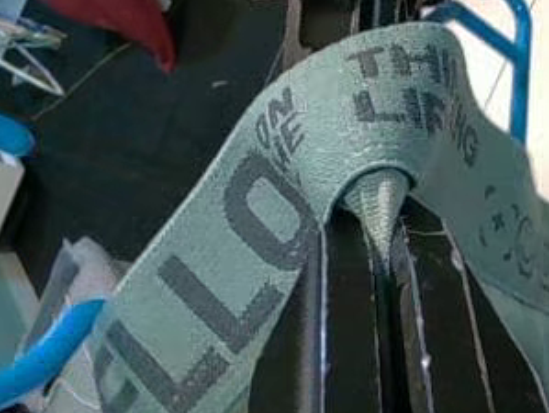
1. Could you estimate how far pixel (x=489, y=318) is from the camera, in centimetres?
Around 8.1 cm.
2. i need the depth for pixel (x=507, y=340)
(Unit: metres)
Around 0.079 m.
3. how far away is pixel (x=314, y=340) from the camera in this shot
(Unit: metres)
Around 0.078 m.
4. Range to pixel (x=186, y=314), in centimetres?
Around 14.0 cm.
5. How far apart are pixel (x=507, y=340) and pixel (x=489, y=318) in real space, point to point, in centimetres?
Around 0.3 cm.
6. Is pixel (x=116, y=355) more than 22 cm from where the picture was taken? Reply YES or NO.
NO.
